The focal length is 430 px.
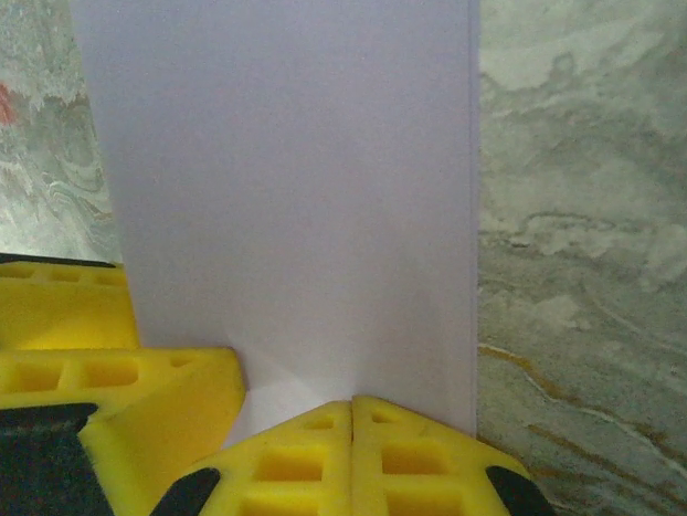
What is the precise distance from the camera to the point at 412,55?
0.064 metres

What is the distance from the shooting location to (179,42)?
94 millimetres

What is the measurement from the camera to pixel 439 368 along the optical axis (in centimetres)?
7.6

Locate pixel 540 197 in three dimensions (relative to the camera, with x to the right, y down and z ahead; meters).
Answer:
(0.027, -0.008, 0.058)

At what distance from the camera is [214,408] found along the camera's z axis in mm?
97

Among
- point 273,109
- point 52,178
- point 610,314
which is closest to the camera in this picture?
point 610,314

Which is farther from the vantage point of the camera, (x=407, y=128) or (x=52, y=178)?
(x=52, y=178)

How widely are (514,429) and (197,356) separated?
6.7 centimetres

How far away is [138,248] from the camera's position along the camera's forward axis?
0.391 ft

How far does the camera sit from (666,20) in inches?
1.77

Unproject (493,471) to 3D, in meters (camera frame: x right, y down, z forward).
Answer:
(0.022, 0.031, 0.062)

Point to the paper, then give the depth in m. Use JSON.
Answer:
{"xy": [292, 180], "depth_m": 0.086}

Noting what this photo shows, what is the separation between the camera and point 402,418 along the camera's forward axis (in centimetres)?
8.0

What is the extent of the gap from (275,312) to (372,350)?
0.026 meters

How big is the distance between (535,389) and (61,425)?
74 mm

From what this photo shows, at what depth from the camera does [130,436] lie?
7.4 cm

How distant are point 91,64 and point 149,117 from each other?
2.8 cm

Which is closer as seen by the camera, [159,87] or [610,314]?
[610,314]
